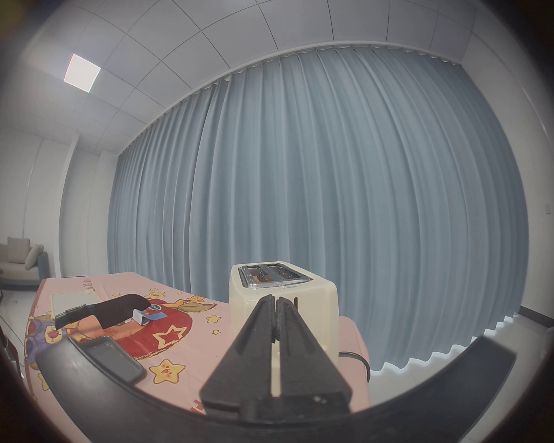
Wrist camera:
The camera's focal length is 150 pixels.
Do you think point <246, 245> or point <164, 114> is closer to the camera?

Point <246, 245>

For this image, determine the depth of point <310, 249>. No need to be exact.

34 in

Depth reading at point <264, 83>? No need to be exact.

44 in

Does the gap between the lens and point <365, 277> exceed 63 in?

No

